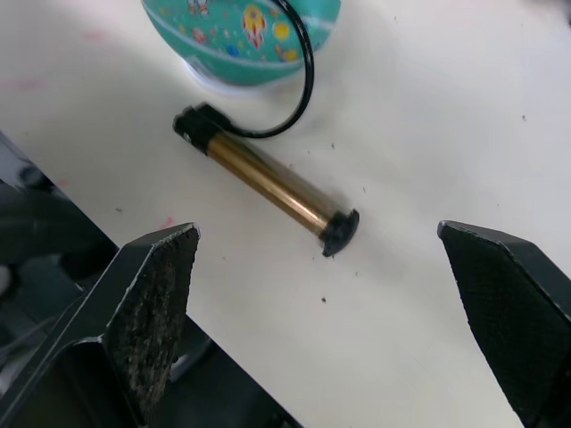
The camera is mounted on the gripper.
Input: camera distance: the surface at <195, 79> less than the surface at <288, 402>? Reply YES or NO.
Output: NO
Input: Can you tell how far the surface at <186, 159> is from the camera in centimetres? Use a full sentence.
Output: The range from the camera to the surface at <186, 159> is 31.4cm.
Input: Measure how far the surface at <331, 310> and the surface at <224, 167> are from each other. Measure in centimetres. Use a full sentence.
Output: The straight-line distance between the surface at <331, 310> and the surface at <224, 167> is 15.2cm.
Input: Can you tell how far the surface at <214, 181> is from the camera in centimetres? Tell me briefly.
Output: The camera depth at the surface at <214, 181> is 31.1cm.
